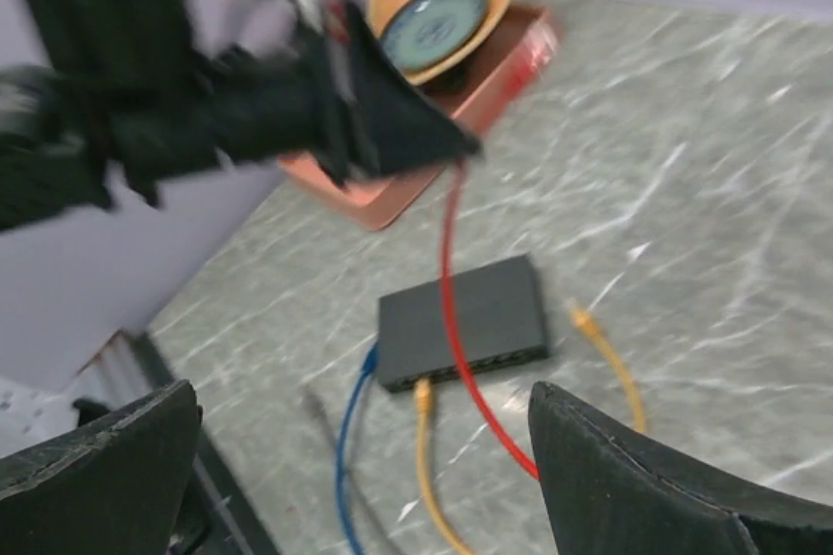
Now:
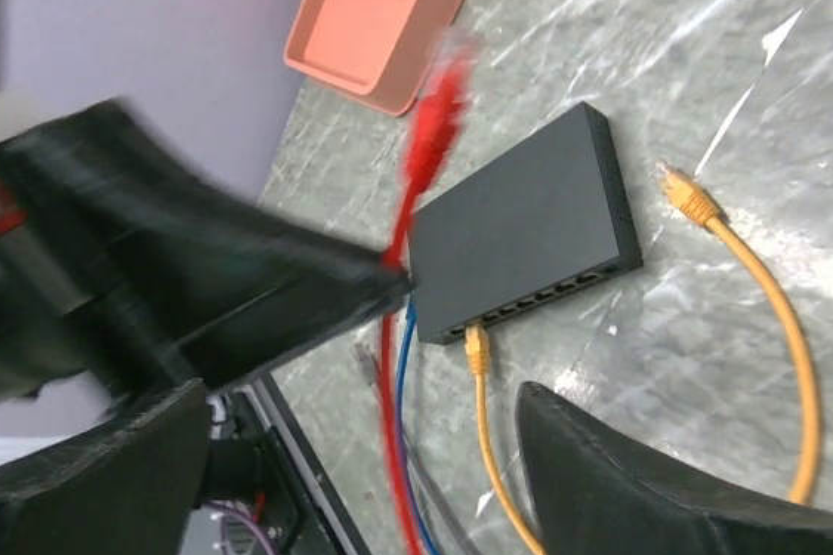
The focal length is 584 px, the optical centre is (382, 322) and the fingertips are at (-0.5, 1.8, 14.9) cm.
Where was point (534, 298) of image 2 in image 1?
[476, 365]
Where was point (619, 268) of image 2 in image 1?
[537, 355]
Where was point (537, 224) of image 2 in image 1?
[486, 318]
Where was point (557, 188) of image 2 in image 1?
[503, 299]
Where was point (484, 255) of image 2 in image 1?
[442, 331]
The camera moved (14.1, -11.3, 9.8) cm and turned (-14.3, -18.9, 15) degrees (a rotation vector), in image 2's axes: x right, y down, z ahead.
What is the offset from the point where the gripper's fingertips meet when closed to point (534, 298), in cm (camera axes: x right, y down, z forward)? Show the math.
In image 1: (476, 365)
Lens distortion: small
Corrected for the turn = (476, 365) rotated by (14.3, 18.9, -15) degrees = (685, 157)
Disparity in x = 685 - 534 = 151 px
Pixels from centre = 685 - 382 = 303 px
Depth = (focal length × move right - pixels from centre × move ahead) / disparity = (584 × 14.1 - 303 × 9.8) / 151 = (8234.4 - 2969.4) / 151 = 5265 / 151 = 34.9 cm
Right of the camera = (x - centre x) × depth / focal length = (534 - 382) × 34.9 / 584 = 9.1 cm
Down from the camera = (y - centre y) × depth / focal length = (298 - 322) × 34.9 / 584 = -1.4 cm
From the fingertips = (right, down, depth) - fingertips = (9.1, -1.4, 34.9) - (-0.5, 1.8, 14.9) = (9.6, -3.2, 20.0) cm
If I closed now, would that point be between the fingertips? no
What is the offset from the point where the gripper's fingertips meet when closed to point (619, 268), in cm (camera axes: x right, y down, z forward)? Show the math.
In image 1: (537, 355)
Lens distortion: small
Corrected for the turn = (537, 355) rotated by (14.3, 18.9, -15) degrees = (762, 122)
Disparity in y = 122 - 268 = -146 px
Pixels from centre = 122 - 322 = -200 px
Depth = (focal length × move down - pixels from centre × move ahead) / disparity = (584 × (-11.3) - (-200) × 9.8) / (-146) = (-6599.2 - (-1960)) / (-146) = -4639.2 / (-146) = 31.8 cm
Right of the camera = (x - centre x) × depth / focal length = (619 - 382) × 31.8 / 584 = 12.9 cm
Down from the camera = (y - centre y) × depth / focal length = (268 - 322) × 31.8 / 584 = -2.9 cm
From the fingertips = (right, down, depth) - fingertips = (12.9, -2.9, 31.8) - (-0.5, 1.8, 14.9) = (13.4, -4.7, 16.9) cm
If I closed now, would that point be between the fingertips? no
